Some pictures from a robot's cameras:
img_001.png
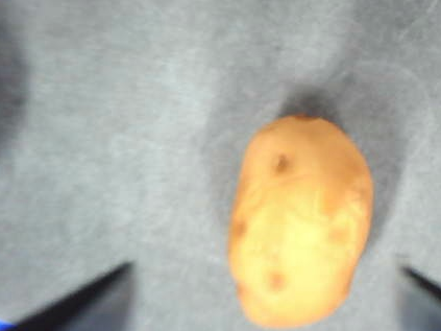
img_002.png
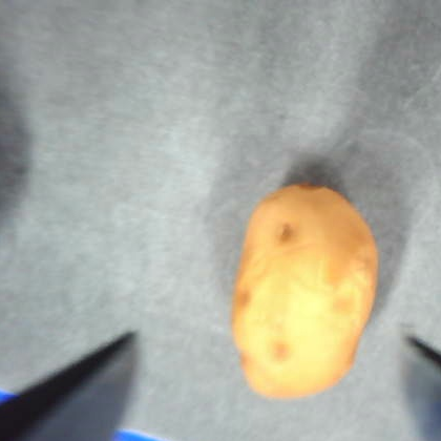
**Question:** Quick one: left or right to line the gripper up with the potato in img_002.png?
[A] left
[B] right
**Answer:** B

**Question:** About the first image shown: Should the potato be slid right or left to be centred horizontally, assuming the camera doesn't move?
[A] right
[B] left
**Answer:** B

